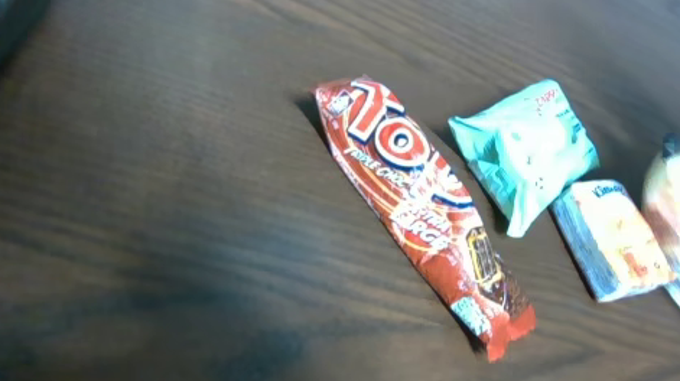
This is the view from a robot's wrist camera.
Operator: With the gripper opened to 1 in, will the red bar at (422, 211) fit between the fingers? True or false?
Robot: False.
Operator: Does the red bar at (422, 211) or the small orange packet at (611, 241) sit farther from the camera?
Robot: small orange packet
Operator: what length is the red bar at (422, 211)
(in inches) Leave out the unit.
Robot: 6.4
Operator: Tell me the distance between the teal packet at (529, 147) and the red bar at (422, 211). (in inches) Leave out the unit.
Robot: 3.8
